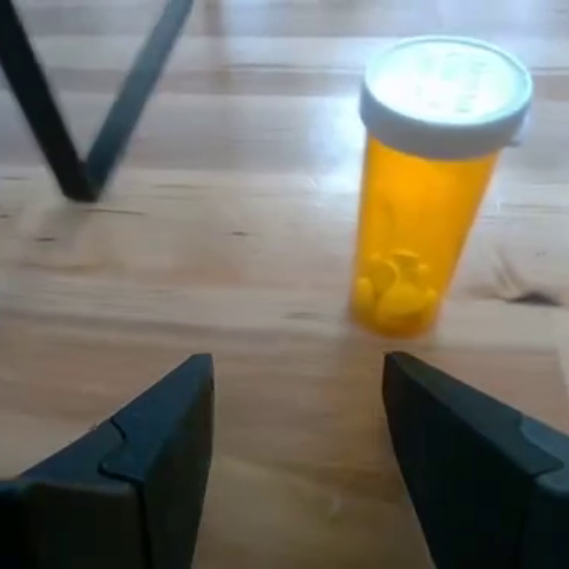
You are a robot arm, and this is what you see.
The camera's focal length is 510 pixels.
Query: To center the gripper on the orange white-capped medicine bottle at (446, 94), go left or right? Use a full sentence.
Result: To grasp the orange white-capped medicine bottle at (446, 94), the jaws have to slide right.
Query: To aim at the orange white-capped medicine bottle at (446, 94), must I shift up or down in what my camera sees? Use a full sentence.
Result: In the gripper's camera frame, the direction toward the orange white-capped medicine bottle at (446, 94) is up.
